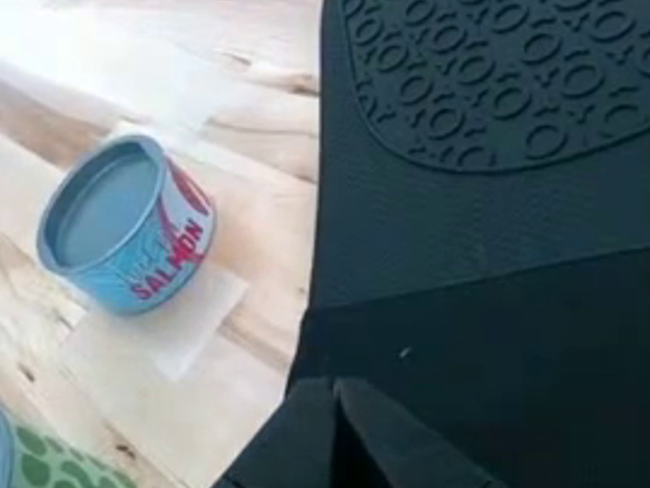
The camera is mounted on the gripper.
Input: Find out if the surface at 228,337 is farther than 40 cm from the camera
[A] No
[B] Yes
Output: [A]
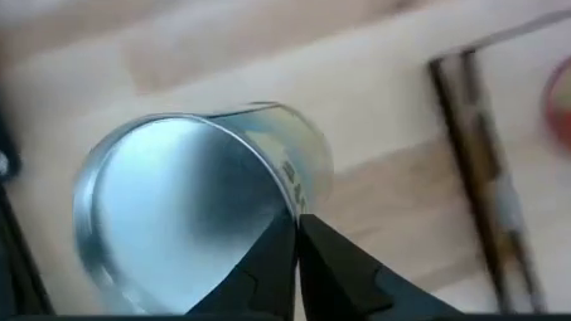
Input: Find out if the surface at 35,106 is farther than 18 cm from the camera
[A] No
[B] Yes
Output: [B]
